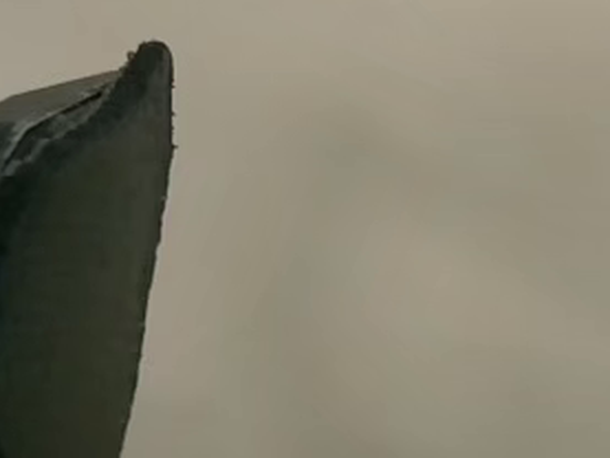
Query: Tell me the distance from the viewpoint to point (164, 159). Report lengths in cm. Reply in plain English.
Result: Point (164, 159) sits about 10.1 cm away.
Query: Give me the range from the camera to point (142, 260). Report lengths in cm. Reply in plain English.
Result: 9.1 cm, roughly.
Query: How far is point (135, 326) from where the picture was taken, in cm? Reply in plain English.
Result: I'd say 8.9 cm.
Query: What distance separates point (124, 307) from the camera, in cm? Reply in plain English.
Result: 8.5 cm from the camera.
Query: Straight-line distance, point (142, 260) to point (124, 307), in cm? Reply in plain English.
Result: Somewhere around 0.7 cm.
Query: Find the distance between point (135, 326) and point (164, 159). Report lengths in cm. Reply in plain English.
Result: About 2.1 cm, straight-line.
